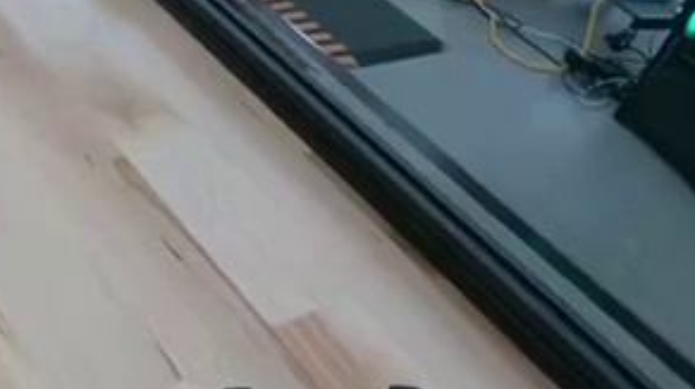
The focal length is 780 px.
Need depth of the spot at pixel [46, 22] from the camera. 41.2 cm
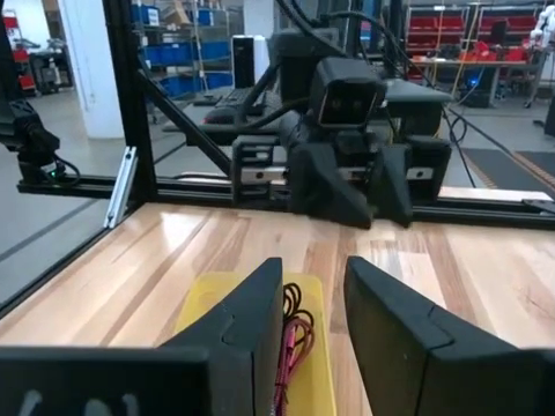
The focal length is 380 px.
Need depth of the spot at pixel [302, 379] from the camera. 33.8 cm
